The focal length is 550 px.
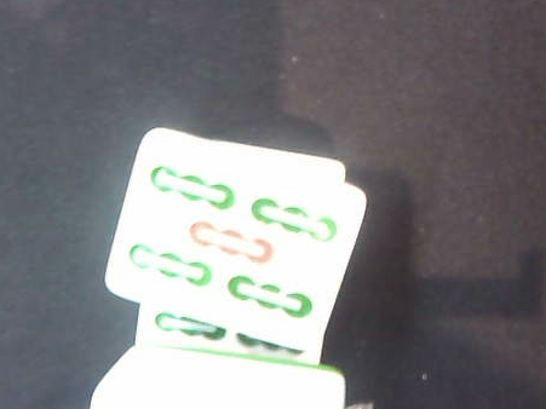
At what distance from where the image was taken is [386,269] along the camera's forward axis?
148mm

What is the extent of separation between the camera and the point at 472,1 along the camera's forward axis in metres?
0.14

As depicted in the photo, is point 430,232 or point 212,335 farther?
point 430,232

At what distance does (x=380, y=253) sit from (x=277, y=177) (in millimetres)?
54

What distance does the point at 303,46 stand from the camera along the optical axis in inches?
5.62

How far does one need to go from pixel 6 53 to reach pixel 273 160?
0.09m

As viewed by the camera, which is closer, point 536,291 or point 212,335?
point 212,335

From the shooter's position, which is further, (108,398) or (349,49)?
(349,49)

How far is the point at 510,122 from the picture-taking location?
142 mm

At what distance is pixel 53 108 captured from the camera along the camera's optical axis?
14.8 cm

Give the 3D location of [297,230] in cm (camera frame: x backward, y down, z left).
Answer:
(-10.5, 0.5, -0.5)

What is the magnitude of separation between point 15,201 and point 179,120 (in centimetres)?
5.1

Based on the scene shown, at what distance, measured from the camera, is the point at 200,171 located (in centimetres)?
10.5

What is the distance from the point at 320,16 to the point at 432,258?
0.228ft

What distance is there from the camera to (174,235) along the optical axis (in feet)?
0.35

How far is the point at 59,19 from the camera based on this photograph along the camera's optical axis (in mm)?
145

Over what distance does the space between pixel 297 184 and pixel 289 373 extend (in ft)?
0.12

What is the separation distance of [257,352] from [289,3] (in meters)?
0.09

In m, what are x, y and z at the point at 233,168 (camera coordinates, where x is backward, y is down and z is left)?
(-0.105, -0.007, 0.008)

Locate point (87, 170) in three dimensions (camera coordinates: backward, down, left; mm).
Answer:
(-149, -9, 50)

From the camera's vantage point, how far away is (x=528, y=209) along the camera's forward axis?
14.5 centimetres
